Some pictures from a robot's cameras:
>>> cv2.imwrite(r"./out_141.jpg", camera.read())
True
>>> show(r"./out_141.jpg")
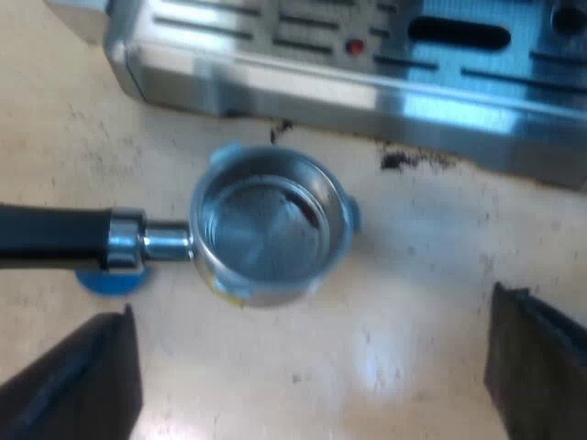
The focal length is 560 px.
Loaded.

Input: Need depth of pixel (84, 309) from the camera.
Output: 37.7 centimetres
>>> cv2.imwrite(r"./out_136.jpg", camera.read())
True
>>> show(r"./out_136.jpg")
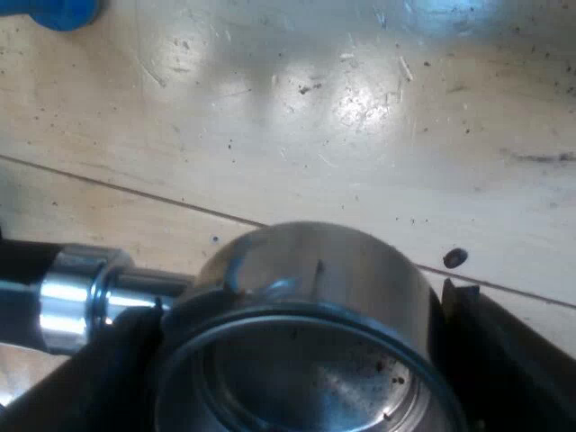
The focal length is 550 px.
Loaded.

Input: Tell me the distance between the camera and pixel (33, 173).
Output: 36.7 centimetres
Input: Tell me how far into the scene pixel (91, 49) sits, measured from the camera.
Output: 31.1 centimetres
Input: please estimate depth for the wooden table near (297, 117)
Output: 28.4 centimetres
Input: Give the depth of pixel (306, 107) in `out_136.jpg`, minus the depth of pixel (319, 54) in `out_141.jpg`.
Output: -4.8 centimetres
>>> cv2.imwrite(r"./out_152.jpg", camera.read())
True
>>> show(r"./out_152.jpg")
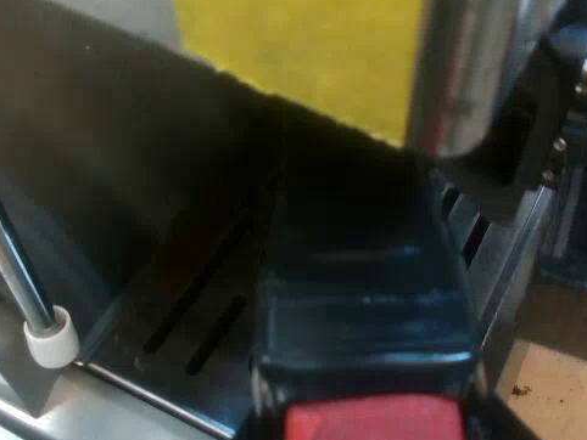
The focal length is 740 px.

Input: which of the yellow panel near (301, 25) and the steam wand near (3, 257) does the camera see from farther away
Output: The steam wand
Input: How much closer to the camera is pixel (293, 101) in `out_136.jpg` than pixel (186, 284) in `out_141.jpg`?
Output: 8.9 centimetres
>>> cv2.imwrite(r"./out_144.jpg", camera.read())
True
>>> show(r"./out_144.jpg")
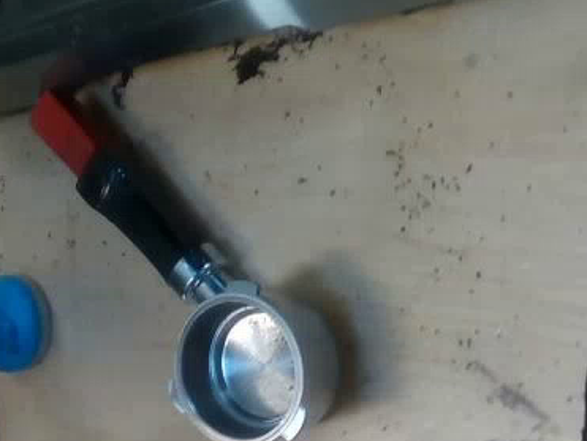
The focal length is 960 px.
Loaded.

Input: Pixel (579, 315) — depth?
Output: 32.3 centimetres
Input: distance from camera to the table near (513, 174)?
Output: 34.0 centimetres
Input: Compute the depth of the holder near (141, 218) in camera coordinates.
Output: 41.8 centimetres
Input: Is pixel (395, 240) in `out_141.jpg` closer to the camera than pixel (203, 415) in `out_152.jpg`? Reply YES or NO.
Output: NO
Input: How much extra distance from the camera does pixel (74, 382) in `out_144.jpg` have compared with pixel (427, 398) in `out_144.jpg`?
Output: 12.2 centimetres
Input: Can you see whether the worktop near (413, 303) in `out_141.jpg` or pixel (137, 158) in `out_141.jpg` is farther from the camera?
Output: Pixel (137, 158) in `out_141.jpg`
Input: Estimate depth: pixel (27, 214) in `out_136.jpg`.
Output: 38.5 centimetres
